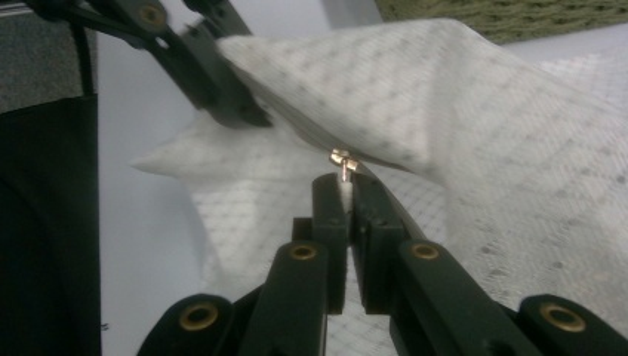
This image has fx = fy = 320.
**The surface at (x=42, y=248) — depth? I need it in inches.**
8.1 inches

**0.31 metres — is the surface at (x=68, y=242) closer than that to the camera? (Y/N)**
Y

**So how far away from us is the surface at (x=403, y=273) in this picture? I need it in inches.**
2.5 inches

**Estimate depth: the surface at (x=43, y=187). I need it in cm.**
22.8 centimetres

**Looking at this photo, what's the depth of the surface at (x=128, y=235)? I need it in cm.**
16.9 centimetres

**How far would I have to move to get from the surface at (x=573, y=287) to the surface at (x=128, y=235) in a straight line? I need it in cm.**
23.3 centimetres

